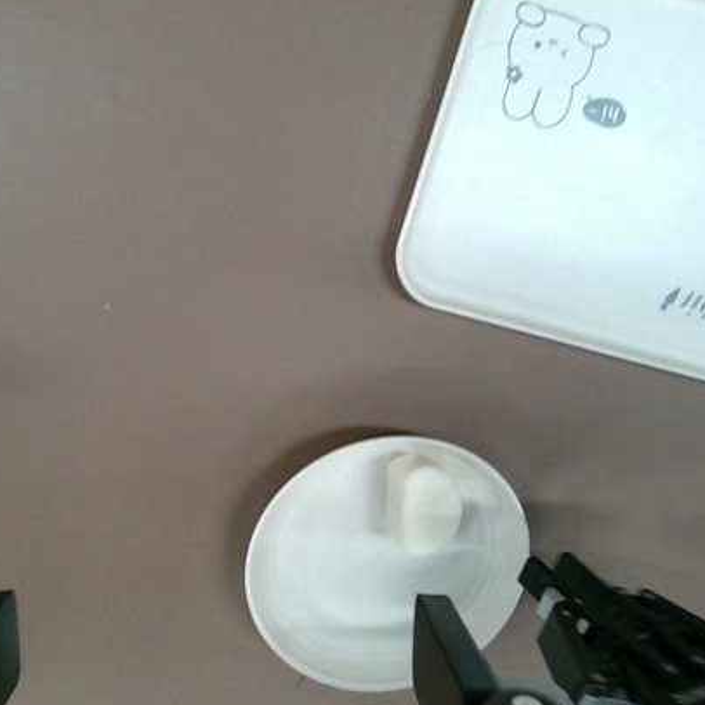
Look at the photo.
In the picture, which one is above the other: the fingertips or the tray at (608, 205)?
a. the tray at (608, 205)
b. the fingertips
a

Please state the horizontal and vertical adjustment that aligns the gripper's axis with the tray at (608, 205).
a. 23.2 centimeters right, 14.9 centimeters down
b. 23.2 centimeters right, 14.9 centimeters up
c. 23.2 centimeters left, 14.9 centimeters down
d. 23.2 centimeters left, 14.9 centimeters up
b

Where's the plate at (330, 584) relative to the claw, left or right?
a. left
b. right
b

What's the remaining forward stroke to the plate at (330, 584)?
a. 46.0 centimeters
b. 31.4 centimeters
b

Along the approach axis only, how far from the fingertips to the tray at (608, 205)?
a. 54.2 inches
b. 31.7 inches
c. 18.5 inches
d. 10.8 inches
d

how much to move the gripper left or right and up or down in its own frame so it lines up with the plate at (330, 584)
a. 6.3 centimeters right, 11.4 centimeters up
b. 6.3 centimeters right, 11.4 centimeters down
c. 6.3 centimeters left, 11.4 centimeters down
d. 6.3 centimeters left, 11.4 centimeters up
b

